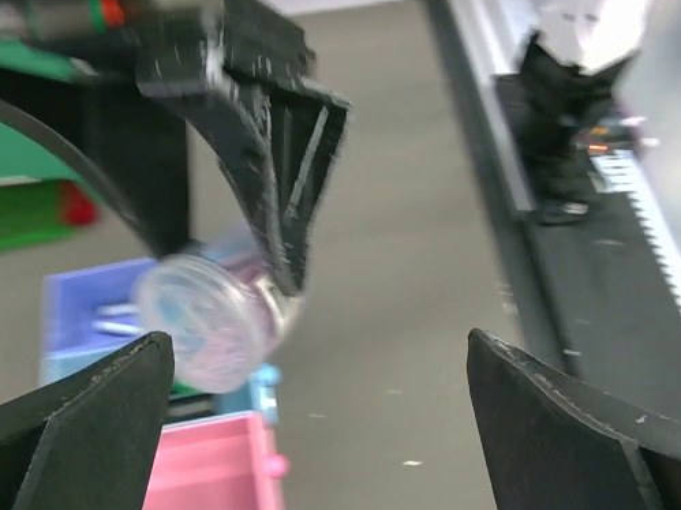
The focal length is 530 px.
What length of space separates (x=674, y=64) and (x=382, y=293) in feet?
1.501

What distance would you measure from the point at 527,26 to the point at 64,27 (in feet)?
2.151

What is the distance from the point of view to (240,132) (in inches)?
6.01

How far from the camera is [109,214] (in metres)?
0.557

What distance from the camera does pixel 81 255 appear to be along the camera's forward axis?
0.536 meters

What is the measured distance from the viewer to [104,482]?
0.331 ft

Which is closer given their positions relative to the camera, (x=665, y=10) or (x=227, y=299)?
(x=227, y=299)

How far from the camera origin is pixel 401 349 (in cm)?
49.4

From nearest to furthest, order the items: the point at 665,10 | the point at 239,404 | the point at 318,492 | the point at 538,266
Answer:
the point at 318,492 < the point at 239,404 < the point at 538,266 < the point at 665,10

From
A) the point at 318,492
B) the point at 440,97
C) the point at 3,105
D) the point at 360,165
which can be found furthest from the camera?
the point at 440,97

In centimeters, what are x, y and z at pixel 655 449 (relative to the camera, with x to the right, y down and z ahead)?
(4.1, 2.6, 7.0)

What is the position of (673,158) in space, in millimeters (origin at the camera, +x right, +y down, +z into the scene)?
(356, -102, 589)

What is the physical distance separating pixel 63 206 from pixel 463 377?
0.436 metres

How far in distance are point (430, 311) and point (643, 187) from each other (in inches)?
10.49

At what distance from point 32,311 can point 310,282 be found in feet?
0.908

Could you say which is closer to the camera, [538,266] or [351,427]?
[351,427]

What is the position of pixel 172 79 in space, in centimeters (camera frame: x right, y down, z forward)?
(-4.1, -4.2, 12.8)

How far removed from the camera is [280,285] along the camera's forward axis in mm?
215

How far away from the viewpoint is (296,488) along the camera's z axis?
437mm

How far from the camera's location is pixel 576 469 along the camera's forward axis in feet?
0.279

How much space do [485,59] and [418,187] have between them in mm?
199

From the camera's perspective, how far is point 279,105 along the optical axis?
189 mm
